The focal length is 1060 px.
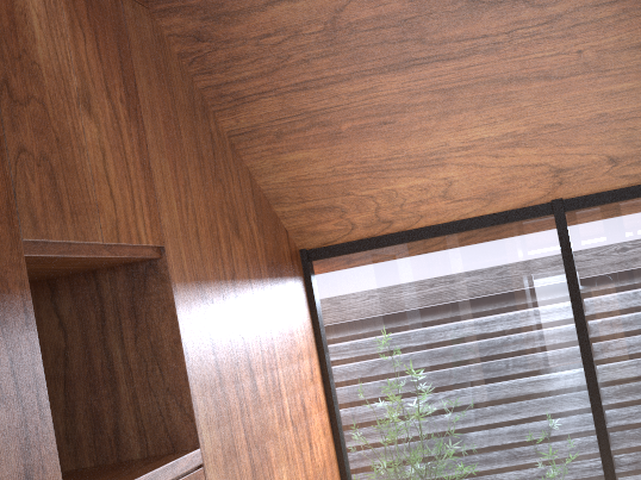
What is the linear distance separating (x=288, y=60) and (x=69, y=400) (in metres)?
1.41

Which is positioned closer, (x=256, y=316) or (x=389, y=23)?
(x=389, y=23)

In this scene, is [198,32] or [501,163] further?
[501,163]

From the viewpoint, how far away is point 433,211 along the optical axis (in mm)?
4671

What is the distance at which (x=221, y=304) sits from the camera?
12.3 ft

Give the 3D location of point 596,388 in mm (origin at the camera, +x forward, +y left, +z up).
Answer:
(4551, -1210, -655)

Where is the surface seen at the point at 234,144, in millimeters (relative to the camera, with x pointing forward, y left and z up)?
(4255, 341, 379)

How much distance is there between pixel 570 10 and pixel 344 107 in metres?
0.93

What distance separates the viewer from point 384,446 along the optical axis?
4814 millimetres

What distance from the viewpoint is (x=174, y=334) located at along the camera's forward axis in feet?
11.0

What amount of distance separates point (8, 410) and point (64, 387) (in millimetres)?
1105

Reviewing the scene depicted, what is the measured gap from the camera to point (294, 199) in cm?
457

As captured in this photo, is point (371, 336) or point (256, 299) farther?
point (371, 336)

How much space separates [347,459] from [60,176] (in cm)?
250

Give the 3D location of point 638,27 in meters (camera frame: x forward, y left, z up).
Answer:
(3.74, -1.15, 0.77)

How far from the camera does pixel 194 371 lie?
134 inches

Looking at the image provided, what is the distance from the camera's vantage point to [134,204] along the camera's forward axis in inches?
126

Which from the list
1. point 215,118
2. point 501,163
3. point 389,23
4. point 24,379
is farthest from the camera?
point 501,163

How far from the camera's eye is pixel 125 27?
3410 millimetres

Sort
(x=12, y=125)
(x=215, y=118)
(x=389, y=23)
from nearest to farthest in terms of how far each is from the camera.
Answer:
1. (x=12, y=125)
2. (x=389, y=23)
3. (x=215, y=118)

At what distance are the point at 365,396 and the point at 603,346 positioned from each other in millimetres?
1103

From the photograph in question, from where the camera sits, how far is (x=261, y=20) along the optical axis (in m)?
3.70

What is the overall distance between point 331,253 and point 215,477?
168 cm
